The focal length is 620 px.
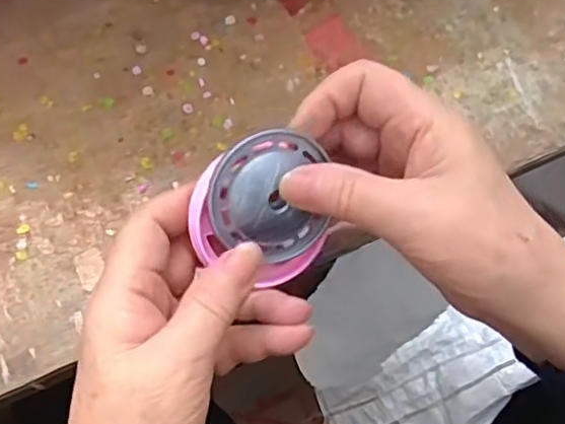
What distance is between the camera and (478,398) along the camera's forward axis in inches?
14.92

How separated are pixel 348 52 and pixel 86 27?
0.169 m

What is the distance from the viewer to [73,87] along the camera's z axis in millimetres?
380

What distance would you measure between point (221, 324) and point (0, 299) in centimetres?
14.7

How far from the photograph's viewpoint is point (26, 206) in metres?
0.342

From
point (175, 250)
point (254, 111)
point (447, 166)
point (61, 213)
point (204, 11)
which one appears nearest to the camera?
point (447, 166)

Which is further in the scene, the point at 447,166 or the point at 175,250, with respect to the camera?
the point at 175,250

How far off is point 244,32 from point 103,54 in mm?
91

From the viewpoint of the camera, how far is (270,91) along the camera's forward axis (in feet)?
1.257

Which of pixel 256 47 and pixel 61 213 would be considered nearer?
pixel 61 213

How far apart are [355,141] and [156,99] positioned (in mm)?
152

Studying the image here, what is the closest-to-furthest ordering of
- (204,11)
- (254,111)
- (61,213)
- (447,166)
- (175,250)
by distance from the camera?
(447,166)
(175,250)
(61,213)
(254,111)
(204,11)

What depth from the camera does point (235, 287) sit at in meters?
0.245

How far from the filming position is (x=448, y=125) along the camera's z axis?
0.829 feet

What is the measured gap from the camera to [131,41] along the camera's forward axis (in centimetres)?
39.8

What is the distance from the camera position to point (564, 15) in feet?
1.372

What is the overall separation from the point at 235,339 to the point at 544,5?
1.025 feet

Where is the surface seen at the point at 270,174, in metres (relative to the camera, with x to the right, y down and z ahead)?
(-0.005, -0.015, 0.261)

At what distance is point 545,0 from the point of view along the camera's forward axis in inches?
16.76

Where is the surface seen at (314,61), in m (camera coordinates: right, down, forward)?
(0.020, -0.095, 0.398)

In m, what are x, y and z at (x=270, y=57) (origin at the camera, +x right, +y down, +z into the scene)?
(-0.008, -0.097, 0.397)

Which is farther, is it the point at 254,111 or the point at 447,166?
the point at 254,111

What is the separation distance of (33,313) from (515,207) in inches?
9.26
